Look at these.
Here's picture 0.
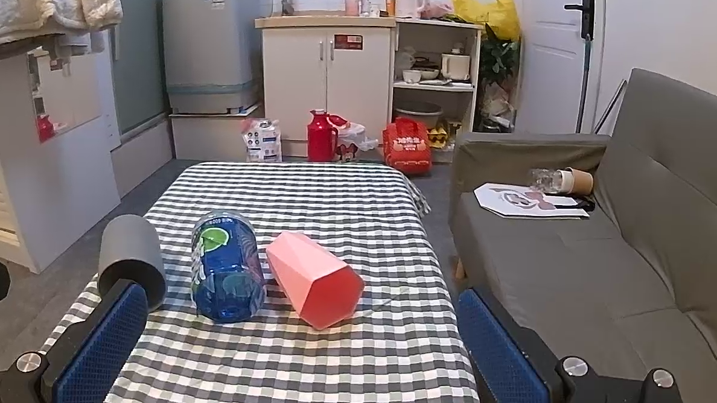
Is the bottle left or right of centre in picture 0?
left
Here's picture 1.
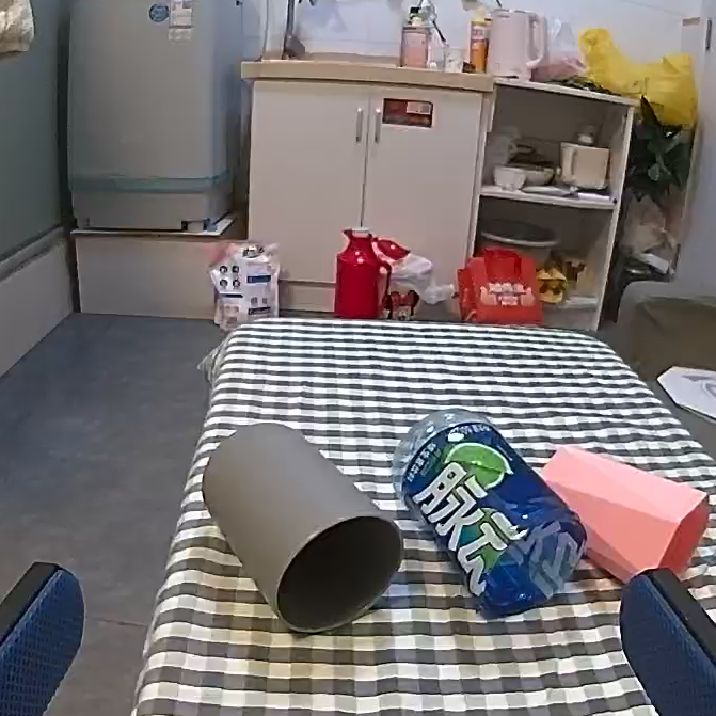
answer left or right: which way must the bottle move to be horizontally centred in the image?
left
